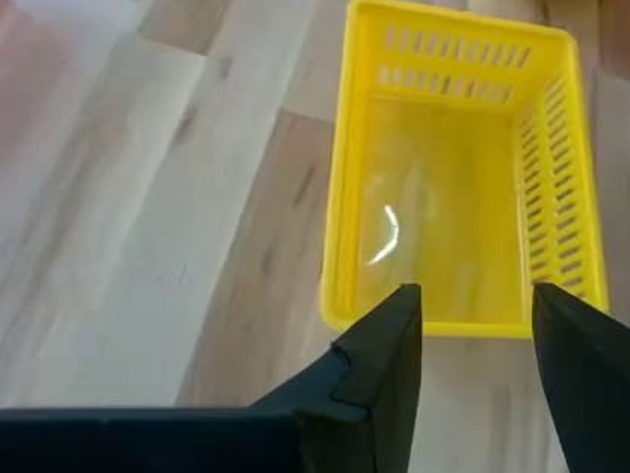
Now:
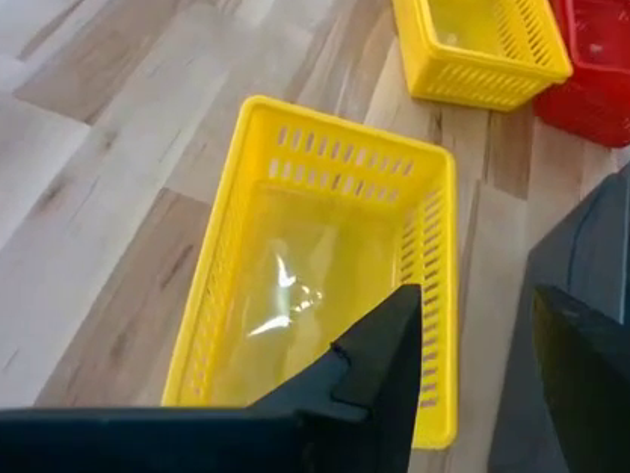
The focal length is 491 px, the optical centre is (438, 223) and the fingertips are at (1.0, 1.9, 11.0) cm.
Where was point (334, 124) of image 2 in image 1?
[443, 16]
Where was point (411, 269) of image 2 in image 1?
[537, 167]
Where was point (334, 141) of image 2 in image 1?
[443, 37]
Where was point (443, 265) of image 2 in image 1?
[575, 155]
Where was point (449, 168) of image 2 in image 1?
[570, 52]
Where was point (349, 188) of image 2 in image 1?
[461, 89]
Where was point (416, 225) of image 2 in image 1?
[537, 121]
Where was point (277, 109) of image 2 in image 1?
[383, 7]
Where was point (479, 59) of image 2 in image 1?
out of view
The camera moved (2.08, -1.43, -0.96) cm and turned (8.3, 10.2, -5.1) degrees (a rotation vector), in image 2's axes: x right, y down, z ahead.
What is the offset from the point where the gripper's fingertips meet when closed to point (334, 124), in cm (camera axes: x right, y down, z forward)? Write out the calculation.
In image 1: (443, 16)
Lens distortion: small
With the camera's turn undone = (443, 16) rotated by (-8.3, -10.2, 5.1) degrees = (371, 91)
Shift in x = 371 − 334 = 37 px
Pixels from centre = 371 − 438 = -67 px
Depth = (focal length × move right − pixels from centre × move ahead) ÷ shift = (491 × 2.08 − (-67) × (-0.96)) ÷ 37 = (1021.28 − 64.32) ÷ 37 = 956.96 ÷ 37 = 25.9 cm
Right of the camera = (x − centre x) × depth ÷ focal length = (334 − 438) × 25.9 ÷ 491 = -5.5 cm
Down from the camera = (y − centre y) × depth ÷ focal length = (124 − 223) × 25.9 ÷ 491 = -5.2 cm
Offset = (right, down, depth) − fingertips = (-5.5, -5.2, 25.9) − (1.0, 1.9, 11.0) = (-6.5, -7.1, 14.9) cm
If I closed now, would that point be between the fingertips? no
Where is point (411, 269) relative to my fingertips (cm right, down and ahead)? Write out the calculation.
In image 1: (537, 167)
Lens distortion: small
With the camera's turn undone = (537, 167) rotated by (-8.3, -10.2, 5.1) degrees = (449, 244)
Shift in x = 449 − 411 = 38 px
Pixels from centre = 449 − 438 = 11 px
Depth = (focal length × move right − pixels from centre × move ahead) ÷ shift = (491 × 2.08 − 11 × (-0.96)) ÷ 38 = (1021.28 − (-10.56)) ÷ 38 = 1031.84 ÷ 38 = 27.2 cm
Right of the camera = (x − centre x) × depth ÷ focal length = (411 − 438) × 27.2 ÷ 491 = -1.5 cm
Down from the camera = (y − centre y) × depth ÷ focal length = (269 − 223) × 27.2 ÷ 491 = 2.5 cm
Offset = (right, down, depth) − fingertips = (-1.5, 2.5, 27.2) − (1.0, 1.9, 11.0) = (-2.5, 0.6, 16.2) cm
If I closed now, would that point be between the fingertips? no
